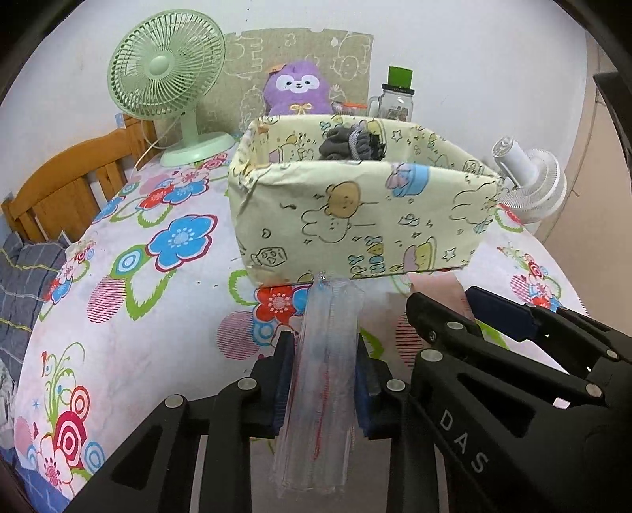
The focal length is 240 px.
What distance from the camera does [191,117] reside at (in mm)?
367

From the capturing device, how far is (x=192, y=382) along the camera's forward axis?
13.1cm

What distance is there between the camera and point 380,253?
0.169 meters

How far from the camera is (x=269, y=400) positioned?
0.228 feet

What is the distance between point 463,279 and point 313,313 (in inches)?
6.48

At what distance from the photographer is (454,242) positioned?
0.572 ft

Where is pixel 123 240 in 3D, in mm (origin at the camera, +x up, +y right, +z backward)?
(43, -243, -227)

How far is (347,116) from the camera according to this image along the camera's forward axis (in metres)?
0.221

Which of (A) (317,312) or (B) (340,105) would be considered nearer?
(A) (317,312)

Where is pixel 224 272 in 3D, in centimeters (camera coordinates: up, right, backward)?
(0.3, -8.0, -19.6)

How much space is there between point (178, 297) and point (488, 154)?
960 mm

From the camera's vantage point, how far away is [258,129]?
0.201 m

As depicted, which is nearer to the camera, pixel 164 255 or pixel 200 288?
pixel 200 288

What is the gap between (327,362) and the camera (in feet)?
0.308

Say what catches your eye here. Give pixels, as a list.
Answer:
- clear plastic packet (322, 394)

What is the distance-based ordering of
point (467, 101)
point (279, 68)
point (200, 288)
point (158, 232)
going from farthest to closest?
point (467, 101), point (279, 68), point (158, 232), point (200, 288)

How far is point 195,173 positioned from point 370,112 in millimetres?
393

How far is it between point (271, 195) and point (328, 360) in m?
0.085
